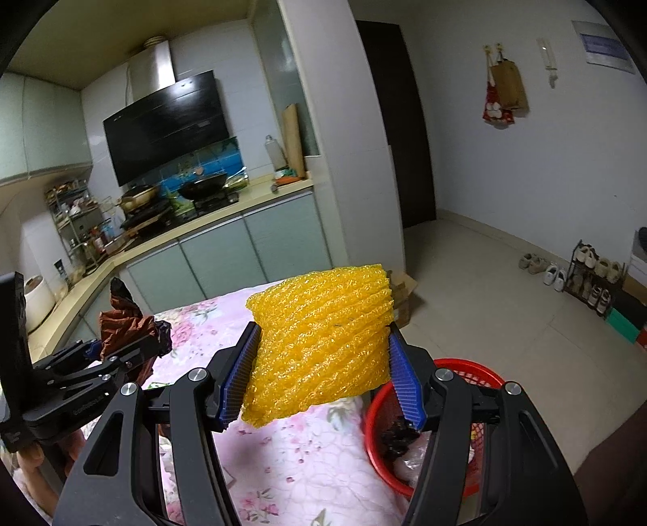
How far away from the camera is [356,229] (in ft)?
3.671

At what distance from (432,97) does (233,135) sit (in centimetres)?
169.4

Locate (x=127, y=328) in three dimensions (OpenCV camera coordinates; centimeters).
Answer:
(-16.9, 5.5, 16.3)

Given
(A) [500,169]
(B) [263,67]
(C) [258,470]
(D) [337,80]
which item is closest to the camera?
(C) [258,470]

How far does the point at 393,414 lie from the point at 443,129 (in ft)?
7.371

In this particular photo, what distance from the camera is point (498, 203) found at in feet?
5.177

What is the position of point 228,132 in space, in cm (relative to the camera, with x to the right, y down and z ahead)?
(-59.1, -84.7, 134.0)

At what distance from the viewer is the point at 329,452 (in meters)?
0.223

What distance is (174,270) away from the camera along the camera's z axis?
1161 mm

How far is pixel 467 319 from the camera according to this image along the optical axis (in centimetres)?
114.4

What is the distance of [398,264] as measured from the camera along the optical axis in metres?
1.285

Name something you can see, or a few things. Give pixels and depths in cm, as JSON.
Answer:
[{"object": "dark scrap", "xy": [398, 439], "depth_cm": 27.7}]

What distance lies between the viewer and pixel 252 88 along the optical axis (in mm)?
1359

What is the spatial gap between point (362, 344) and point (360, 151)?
3.376 ft

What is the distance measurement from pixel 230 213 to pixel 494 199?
192.8 centimetres

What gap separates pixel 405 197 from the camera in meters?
2.157

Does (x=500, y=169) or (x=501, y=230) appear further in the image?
(x=501, y=230)

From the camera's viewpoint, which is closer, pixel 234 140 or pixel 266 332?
pixel 266 332
